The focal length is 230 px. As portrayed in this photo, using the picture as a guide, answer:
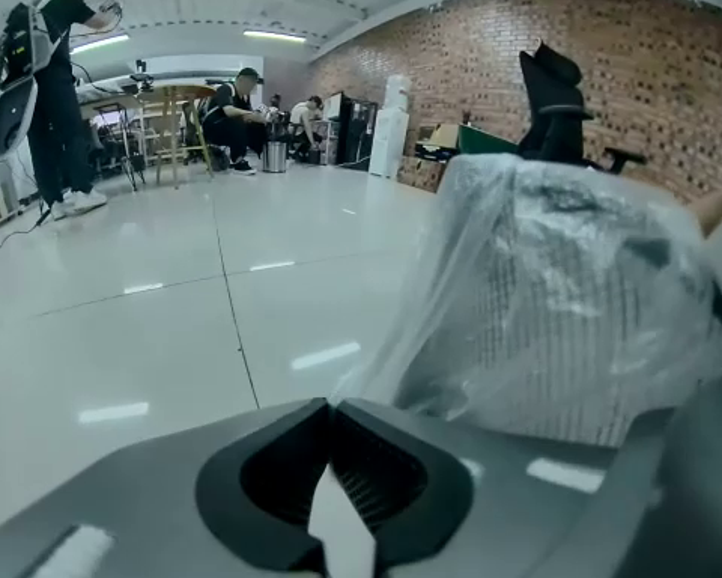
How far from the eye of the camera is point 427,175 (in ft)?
7.185

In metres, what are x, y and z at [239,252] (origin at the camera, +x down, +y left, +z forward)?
(-0.100, 0.318, 0.544)

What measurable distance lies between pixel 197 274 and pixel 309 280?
25.7 cm

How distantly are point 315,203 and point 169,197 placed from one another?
0.871 metres

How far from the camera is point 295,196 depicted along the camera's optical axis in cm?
117.1

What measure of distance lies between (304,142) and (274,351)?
4085mm

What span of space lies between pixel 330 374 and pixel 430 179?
237.3 cm

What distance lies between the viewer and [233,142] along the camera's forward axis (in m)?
1.724

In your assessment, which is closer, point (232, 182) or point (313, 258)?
point (313, 258)

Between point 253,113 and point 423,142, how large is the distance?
67.44 inches

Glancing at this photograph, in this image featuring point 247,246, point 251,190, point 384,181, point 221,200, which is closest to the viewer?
point 247,246

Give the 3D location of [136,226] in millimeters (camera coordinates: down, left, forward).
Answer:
(-253, 864, 619)

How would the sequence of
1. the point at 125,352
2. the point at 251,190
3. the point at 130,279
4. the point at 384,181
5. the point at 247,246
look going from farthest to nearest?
the point at 384,181
the point at 251,190
the point at 247,246
the point at 130,279
the point at 125,352

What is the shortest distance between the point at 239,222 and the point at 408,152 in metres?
2.757

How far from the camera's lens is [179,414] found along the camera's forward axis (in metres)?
0.197

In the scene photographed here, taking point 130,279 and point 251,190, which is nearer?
point 130,279

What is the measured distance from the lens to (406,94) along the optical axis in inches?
89.73

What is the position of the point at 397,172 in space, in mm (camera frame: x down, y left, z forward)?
(-1355, -451, 2502)

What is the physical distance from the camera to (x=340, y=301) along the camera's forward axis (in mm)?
440

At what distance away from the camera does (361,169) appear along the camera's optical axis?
10.557 ft

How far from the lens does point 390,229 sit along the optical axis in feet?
2.876

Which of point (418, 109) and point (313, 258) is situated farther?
point (418, 109)

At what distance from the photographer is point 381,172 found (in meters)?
2.707
